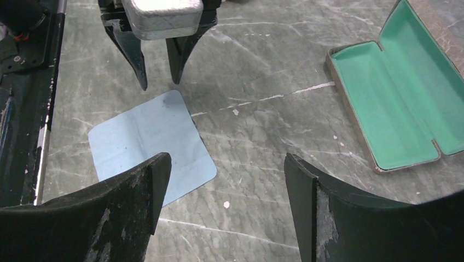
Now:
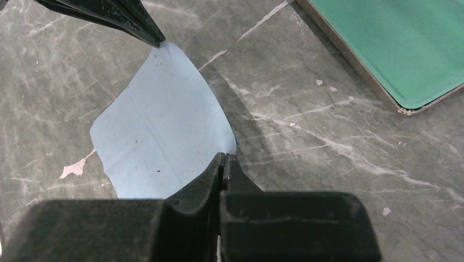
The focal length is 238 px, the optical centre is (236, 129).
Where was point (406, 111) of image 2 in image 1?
[380, 169]
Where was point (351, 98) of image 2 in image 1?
[350, 153]
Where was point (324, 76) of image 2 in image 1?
[339, 135]
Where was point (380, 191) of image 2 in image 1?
hidden
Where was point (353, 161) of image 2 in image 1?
hidden
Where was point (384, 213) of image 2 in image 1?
hidden
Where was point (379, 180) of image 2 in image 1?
hidden
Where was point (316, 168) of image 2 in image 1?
hidden
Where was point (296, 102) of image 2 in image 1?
[318, 144]
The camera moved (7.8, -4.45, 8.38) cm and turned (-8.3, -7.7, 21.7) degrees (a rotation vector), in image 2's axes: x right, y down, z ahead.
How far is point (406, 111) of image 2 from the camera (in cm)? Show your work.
Same point in image 1: (380, 169)
Lens distortion: small
Without the rotation = (380, 169) rotated by (8.3, 7.7, -21.7) degrees = (426, 69)
Disparity in y = 69 - 111 = -42 px
Pixels from centre = 69 - 129 = -60 px
Depth = (focal length * move down - pixels from centre * move ahead) / disparity = (238 * (-4.45) - (-60) * 8.38) / (-42) = (-1059.1 - (-502.8)) / (-42) = -556.3 / (-42) = 13.2 cm
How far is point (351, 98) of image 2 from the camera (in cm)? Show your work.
Same point in image 1: (350, 153)
Lens distortion: small
Without the rotation = (350, 153) rotated by (8.3, 7.7, -21.7) degrees = (387, 66)
Disparity in x = 387 - 351 = 36 px
Pixels from centre = 387 - 236 = 151 px
Depth = (focal length * move right - pixels from centre * move ahead) / disparity = (238 * 7.8 - 151 * 8.38) / 36 = (1856.4 - 1265.38) / 36 = 591.02 / 36 = 16.4 cm
